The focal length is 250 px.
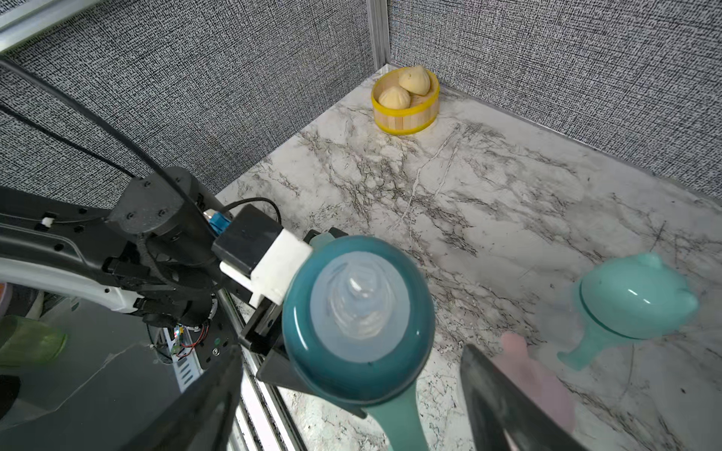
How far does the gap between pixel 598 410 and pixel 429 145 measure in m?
0.496

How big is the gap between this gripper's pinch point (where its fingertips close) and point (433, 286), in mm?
374

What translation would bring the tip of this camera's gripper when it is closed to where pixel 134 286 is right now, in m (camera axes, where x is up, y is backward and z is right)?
(-0.020, -0.188, -0.245)

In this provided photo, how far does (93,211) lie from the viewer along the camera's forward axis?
0.271 m

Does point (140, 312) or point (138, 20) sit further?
point (138, 20)

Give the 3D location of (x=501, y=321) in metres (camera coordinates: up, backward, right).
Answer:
(-0.148, -0.389, 0.232)

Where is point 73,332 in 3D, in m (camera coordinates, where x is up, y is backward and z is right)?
(-0.230, -0.545, -0.601)

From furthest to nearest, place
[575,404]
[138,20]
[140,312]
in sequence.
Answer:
[138,20], [140,312], [575,404]

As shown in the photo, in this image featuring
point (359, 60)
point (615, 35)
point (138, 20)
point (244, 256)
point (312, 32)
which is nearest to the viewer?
point (244, 256)

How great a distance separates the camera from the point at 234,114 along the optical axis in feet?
2.157

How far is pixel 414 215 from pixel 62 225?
493 millimetres

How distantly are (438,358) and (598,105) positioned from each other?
1.716 feet

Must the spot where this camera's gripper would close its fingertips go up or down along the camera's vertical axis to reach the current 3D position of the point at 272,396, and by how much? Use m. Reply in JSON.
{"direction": "down", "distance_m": 0.215}

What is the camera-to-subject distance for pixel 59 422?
455mm

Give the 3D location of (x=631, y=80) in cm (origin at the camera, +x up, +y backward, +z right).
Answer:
(21.4, -41.9, 46.7)

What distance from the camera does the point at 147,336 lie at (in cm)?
50.3

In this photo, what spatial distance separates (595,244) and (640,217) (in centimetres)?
9.2

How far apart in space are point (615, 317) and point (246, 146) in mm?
781

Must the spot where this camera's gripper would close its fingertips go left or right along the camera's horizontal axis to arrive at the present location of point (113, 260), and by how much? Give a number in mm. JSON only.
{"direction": "left", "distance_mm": 249}

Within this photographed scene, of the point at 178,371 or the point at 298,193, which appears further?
the point at 298,193

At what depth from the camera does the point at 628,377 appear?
328 millimetres

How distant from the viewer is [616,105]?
1.482ft

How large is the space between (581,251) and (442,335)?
0.265 m

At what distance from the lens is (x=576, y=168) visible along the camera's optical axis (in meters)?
0.489

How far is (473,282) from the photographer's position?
42.6 centimetres

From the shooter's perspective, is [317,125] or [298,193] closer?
[298,193]

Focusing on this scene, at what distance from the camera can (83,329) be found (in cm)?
54.4
